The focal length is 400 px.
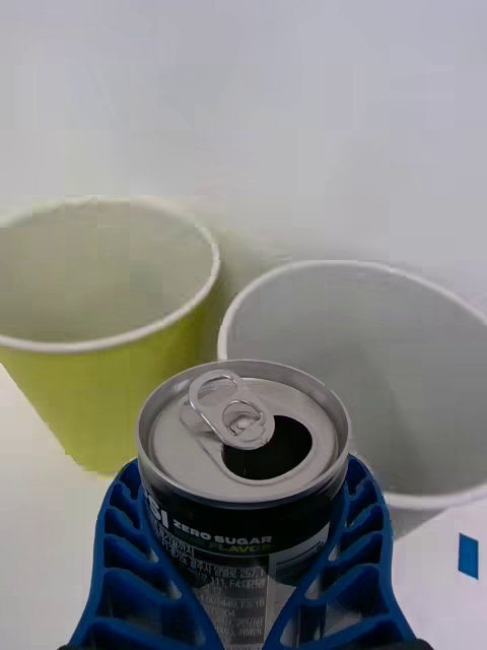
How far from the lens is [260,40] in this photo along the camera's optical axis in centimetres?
28.0

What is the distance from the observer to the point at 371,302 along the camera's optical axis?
354 millimetres

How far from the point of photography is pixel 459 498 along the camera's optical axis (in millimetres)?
197

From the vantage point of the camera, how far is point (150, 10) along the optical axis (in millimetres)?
293

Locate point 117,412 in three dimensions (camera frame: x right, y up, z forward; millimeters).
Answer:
(-102, -71, 332)

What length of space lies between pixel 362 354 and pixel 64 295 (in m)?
0.311

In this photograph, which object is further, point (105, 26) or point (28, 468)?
point (28, 468)

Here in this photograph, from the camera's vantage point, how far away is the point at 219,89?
308mm

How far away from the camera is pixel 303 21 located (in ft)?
0.871

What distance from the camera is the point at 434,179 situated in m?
0.291

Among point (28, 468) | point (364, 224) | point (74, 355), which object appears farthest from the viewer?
point (28, 468)

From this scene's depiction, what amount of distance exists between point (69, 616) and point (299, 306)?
33.0cm

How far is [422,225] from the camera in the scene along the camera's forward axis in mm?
314

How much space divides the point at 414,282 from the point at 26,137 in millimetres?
386

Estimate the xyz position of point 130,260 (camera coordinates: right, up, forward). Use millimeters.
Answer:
(-117, 72, 428)

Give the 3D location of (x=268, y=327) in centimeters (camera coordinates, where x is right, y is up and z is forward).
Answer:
(2.5, 0.0, 34.8)

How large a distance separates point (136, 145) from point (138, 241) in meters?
0.093

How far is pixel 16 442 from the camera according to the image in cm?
44.4

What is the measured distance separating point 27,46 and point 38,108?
47 millimetres

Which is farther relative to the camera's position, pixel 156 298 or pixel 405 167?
pixel 156 298

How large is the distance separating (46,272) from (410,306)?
345 millimetres

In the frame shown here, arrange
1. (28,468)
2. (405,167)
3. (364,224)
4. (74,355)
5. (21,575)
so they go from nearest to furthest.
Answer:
(74,355) < (405,167) < (364,224) < (21,575) < (28,468)

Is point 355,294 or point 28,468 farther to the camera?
point 28,468
